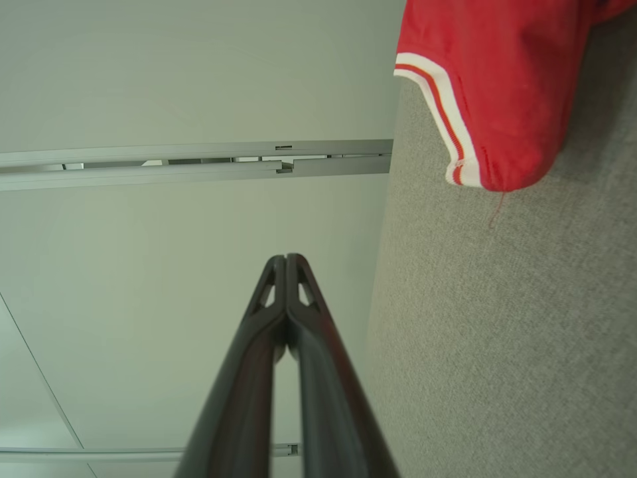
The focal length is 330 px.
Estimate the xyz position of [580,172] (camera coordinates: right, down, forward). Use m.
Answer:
(0.111, -0.028, 0.150)

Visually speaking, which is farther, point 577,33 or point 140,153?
point 140,153

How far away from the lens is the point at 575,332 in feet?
0.513

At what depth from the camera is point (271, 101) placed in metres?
0.454

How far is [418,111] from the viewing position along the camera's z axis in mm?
295

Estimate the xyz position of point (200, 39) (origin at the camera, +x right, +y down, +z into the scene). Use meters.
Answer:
(-0.152, -0.260, 0.405)

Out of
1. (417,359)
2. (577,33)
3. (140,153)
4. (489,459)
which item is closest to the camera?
(577,33)

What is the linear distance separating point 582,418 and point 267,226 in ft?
1.459

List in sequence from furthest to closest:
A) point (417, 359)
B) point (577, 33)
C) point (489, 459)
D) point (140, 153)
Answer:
point (140, 153) > point (417, 359) > point (489, 459) > point (577, 33)

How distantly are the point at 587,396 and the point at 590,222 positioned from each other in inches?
2.94

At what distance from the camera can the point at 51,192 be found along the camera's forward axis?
1.502 feet

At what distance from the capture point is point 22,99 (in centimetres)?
40.4

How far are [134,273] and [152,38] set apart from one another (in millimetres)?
368

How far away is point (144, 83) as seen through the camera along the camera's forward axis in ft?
1.359

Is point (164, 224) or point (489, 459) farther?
point (164, 224)

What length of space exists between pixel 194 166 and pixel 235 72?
0.145 m

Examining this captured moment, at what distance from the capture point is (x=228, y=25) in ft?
1.348

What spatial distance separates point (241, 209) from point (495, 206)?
1.284 feet

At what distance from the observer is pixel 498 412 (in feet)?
0.673

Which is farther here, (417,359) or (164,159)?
(164,159)

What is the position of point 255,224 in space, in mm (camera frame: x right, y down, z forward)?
(-103, -25, 533)

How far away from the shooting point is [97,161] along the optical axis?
1.464 feet

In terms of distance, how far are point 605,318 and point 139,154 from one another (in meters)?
0.512
